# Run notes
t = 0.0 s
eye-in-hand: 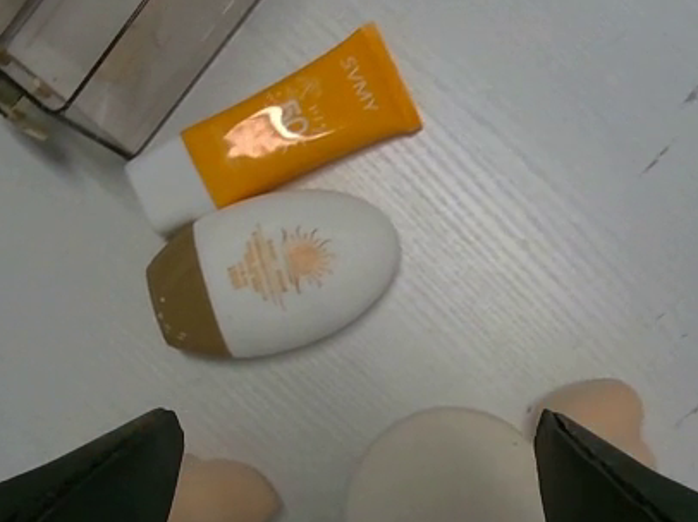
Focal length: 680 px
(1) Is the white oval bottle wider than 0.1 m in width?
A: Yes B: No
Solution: B
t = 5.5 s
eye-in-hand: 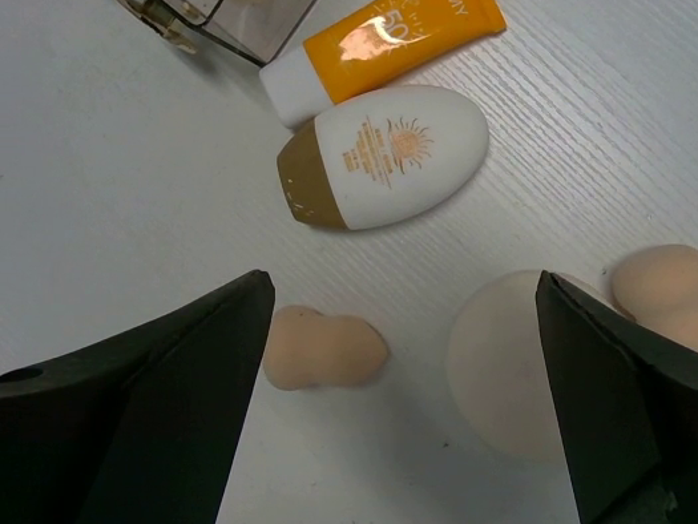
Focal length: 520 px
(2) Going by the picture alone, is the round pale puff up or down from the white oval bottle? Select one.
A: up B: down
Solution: B
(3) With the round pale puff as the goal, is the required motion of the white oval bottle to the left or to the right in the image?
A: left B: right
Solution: B
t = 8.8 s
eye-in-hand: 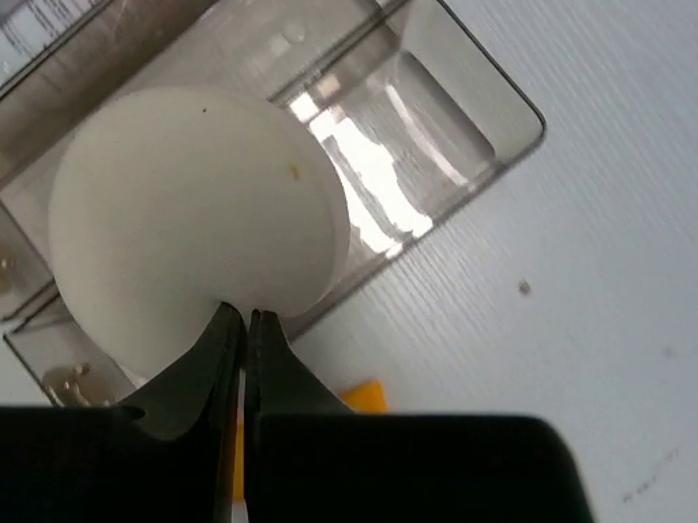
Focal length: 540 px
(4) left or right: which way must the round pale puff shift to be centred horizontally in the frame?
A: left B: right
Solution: B
